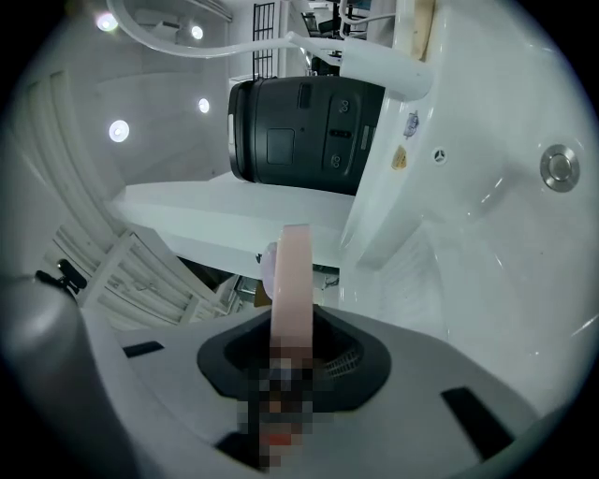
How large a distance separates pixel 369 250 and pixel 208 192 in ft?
2.265

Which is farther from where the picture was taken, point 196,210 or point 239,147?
point 239,147

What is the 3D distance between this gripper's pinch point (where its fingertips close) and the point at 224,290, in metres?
3.483

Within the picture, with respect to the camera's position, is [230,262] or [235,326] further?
[230,262]

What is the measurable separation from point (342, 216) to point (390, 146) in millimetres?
298

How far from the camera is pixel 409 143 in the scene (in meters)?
0.149

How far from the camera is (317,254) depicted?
533 millimetres

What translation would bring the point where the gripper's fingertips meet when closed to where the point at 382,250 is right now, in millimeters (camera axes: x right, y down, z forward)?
(176, -29, 158)

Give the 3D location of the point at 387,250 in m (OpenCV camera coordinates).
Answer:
(0.178, 0.024, 0.259)

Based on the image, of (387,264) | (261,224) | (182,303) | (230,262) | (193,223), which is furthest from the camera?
(182,303)

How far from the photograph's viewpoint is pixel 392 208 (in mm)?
202

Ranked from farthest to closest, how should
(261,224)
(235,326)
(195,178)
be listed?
(195,178) → (261,224) → (235,326)

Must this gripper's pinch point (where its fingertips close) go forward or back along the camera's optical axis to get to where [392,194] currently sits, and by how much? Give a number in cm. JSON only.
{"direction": "forward", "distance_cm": 9.4}

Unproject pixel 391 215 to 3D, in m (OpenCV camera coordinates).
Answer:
(0.154, -0.038, 0.211)

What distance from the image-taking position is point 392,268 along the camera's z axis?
250 mm

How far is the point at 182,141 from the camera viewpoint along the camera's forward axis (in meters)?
2.827

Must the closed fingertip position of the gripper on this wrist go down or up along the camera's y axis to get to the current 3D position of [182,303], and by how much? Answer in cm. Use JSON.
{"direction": "down", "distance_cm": 111.8}

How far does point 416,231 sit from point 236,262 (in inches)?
57.13

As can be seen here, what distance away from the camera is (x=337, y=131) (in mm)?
482

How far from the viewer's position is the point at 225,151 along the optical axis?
13.914 ft

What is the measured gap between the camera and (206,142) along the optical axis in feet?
11.792

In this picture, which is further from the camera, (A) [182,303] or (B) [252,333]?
(A) [182,303]

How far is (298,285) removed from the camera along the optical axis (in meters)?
0.091

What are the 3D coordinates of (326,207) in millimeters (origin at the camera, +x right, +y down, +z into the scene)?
(97, -116, 512)

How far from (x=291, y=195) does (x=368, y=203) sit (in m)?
0.347

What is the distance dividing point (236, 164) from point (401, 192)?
0.664 m

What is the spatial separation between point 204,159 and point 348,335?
559.3cm
